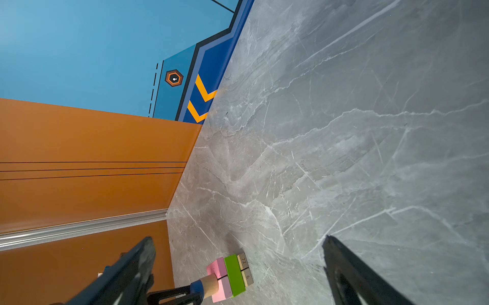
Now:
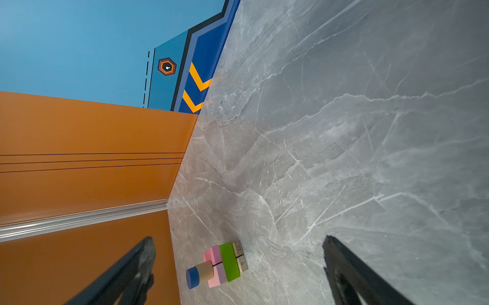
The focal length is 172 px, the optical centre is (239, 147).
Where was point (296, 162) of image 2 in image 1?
[305, 173]
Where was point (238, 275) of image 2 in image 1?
[243, 289]
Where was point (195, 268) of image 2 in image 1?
[199, 282]
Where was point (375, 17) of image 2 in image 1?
[382, 39]
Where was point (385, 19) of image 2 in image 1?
[391, 41]
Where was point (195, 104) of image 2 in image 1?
[200, 114]
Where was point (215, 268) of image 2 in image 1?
[219, 281]
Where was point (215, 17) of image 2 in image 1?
[222, 33]
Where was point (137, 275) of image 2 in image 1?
on the gripper
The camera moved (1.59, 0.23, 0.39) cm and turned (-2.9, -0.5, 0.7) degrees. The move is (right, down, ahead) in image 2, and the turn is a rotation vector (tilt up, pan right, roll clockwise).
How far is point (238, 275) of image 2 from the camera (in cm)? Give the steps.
Same point in image 1: (243, 289)
Lens distortion: small, but non-square pixels can throw off triangulation
Depth ≈ 33.0 cm
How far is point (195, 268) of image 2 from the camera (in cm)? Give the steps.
Same point in image 1: (199, 282)
Lens distortion: small, but non-square pixels can throw off triangulation
Depth ≈ 32.1 cm
